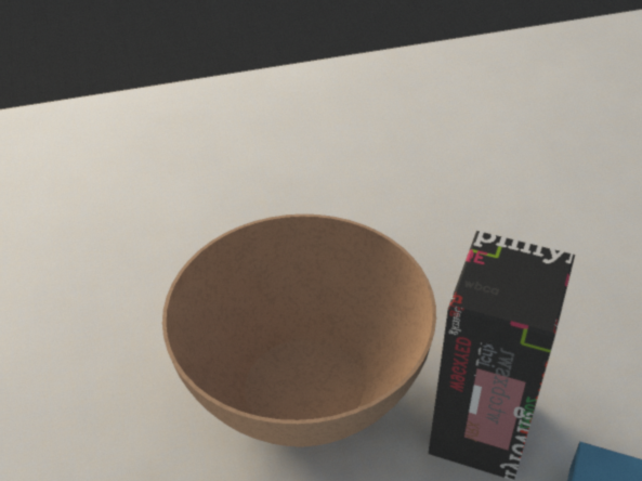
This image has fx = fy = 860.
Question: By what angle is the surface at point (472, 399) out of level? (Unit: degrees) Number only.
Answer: 90

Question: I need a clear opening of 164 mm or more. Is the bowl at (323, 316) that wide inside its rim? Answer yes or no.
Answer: No.

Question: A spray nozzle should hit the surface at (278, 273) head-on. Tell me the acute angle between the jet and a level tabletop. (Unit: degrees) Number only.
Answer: 27

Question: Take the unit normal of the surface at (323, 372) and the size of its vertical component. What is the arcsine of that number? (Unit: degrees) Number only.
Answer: 90

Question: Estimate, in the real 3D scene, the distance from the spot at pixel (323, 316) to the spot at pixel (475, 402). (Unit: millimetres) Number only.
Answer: 75

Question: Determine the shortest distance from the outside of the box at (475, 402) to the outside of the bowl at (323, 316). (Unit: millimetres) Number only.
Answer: 5

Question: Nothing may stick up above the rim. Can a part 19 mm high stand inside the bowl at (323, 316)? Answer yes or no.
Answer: Yes.

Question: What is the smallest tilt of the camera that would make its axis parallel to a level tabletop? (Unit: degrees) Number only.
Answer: 45

